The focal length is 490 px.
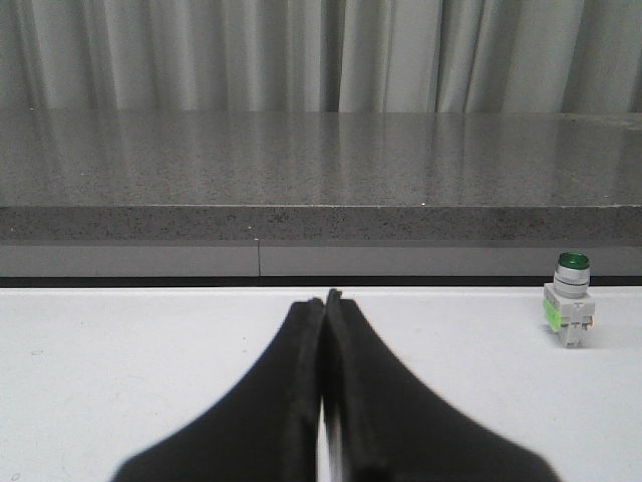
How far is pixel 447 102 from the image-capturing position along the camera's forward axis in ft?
3.60

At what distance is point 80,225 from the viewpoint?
1.699ft

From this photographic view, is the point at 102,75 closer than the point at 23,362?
No

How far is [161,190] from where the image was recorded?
560 mm

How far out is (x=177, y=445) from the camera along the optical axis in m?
0.06

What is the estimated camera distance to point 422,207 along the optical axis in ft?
1.67

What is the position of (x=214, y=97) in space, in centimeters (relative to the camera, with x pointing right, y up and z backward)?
(-24.8, 27.8, -113.8)

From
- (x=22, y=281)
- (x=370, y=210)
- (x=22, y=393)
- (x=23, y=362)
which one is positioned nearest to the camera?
(x=22, y=393)

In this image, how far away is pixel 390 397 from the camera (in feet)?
0.24

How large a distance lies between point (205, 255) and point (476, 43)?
80.5 cm

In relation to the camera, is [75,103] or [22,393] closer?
[22,393]

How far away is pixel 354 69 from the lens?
3.524 feet

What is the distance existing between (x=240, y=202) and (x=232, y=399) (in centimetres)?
45.7

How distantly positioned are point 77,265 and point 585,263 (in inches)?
20.06

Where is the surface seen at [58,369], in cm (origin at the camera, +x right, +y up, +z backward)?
(-22.2, -12.7, -41.9)

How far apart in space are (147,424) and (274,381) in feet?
1.08

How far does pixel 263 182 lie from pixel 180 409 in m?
0.29

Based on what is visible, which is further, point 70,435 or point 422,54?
point 422,54

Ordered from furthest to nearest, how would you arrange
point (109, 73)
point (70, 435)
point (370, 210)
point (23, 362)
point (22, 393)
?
point (109, 73) > point (370, 210) > point (23, 362) > point (22, 393) > point (70, 435)

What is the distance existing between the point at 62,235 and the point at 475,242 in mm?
440

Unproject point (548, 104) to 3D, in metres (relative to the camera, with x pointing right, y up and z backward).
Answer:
(0.520, 0.261, -1.138)

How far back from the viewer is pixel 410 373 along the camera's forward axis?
8.3 centimetres

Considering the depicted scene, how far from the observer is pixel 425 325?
1.569 feet
